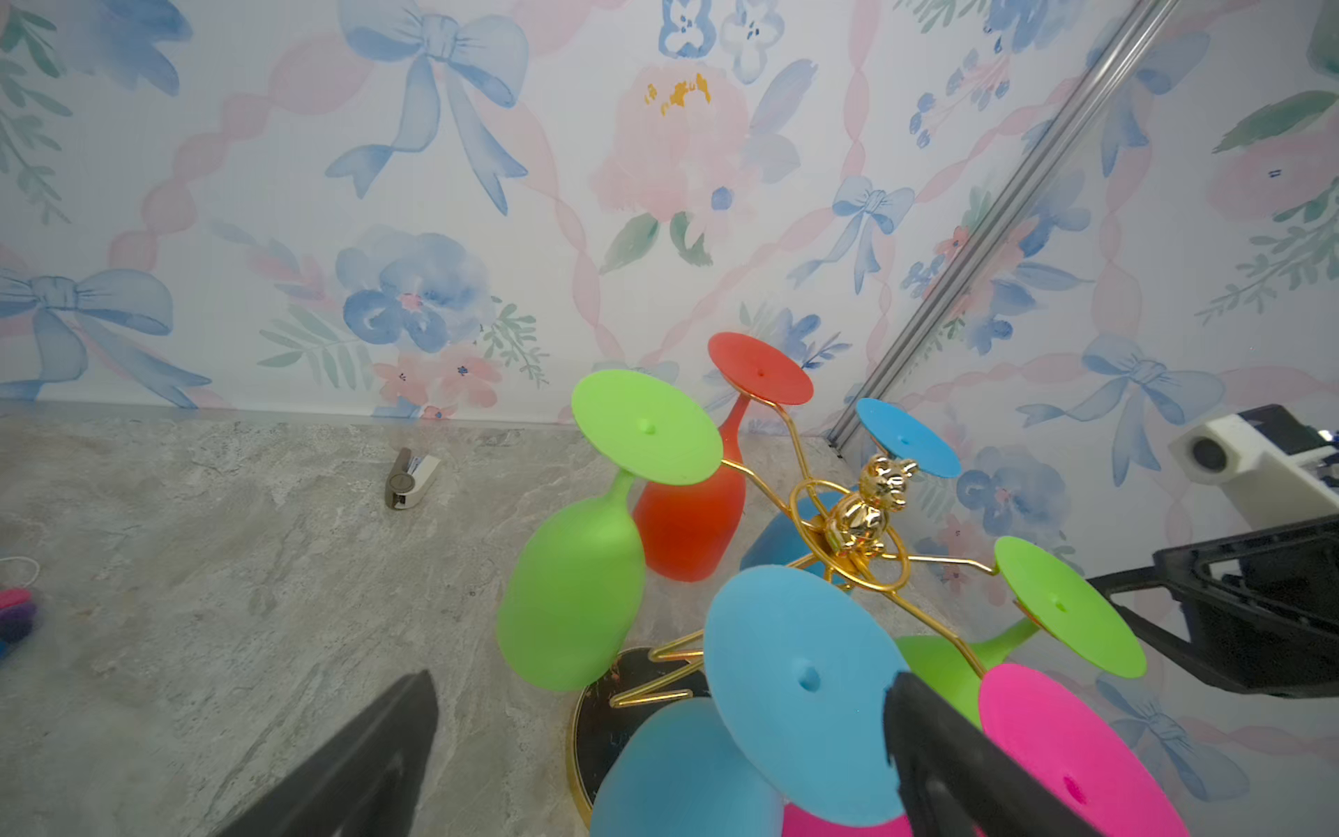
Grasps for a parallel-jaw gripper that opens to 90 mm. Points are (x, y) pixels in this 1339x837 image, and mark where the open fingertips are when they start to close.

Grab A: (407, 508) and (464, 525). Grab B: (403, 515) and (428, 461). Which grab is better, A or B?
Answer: B

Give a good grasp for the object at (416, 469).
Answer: [[382, 477], [438, 492]]

